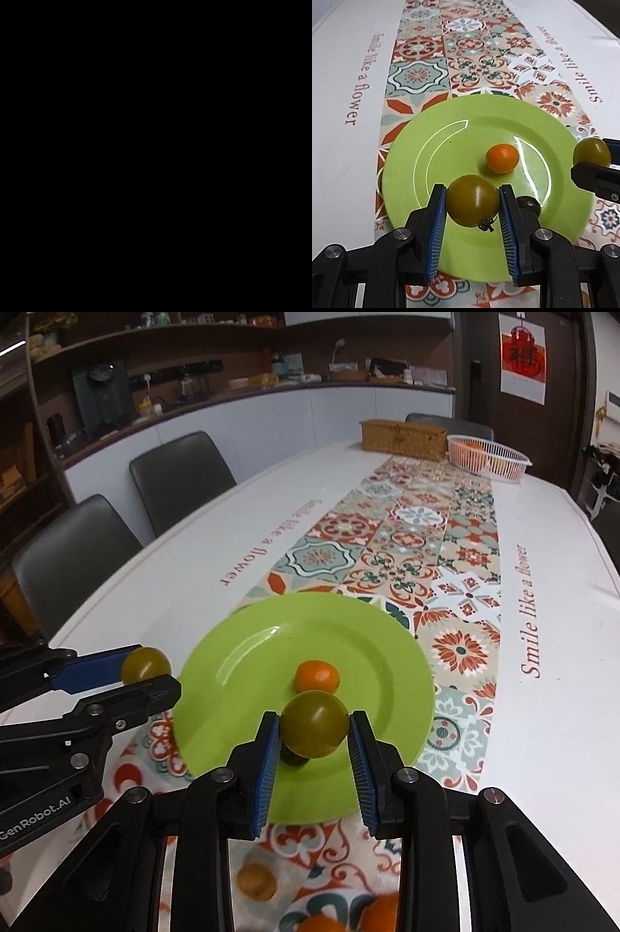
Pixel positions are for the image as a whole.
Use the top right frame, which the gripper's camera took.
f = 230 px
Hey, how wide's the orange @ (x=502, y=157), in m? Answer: 0.035 m
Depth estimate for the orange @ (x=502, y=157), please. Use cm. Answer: 22.8 cm.
